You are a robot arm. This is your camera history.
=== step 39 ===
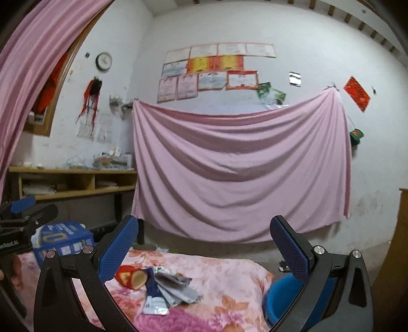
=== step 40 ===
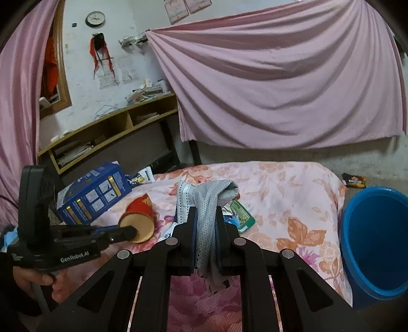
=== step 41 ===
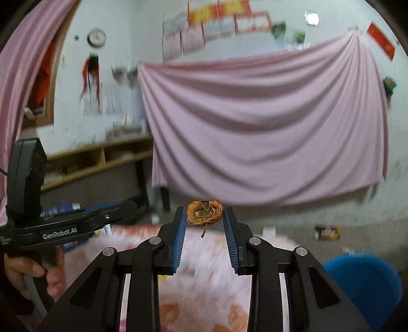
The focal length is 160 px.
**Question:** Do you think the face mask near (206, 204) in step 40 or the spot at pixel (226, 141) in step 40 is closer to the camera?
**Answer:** the face mask near (206, 204) in step 40

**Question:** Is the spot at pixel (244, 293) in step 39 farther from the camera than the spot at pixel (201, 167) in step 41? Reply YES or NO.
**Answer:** NO

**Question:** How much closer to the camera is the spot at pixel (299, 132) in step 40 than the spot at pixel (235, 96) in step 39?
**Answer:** 35 cm

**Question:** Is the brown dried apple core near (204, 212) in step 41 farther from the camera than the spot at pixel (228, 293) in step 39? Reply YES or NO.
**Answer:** NO

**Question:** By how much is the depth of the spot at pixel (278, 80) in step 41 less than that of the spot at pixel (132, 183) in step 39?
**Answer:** 49 cm

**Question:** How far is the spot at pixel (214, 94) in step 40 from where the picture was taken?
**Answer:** 96 cm

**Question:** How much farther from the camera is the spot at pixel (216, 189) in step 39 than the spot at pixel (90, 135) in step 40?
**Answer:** 32 cm

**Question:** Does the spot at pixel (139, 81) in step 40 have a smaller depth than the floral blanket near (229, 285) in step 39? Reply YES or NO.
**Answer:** NO

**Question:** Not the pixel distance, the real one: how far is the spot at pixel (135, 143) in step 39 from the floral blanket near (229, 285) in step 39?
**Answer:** 124 cm

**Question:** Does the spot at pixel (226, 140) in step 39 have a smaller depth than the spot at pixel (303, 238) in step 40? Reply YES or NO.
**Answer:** NO

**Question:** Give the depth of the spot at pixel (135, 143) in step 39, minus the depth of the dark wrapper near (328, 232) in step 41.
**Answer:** 45 cm

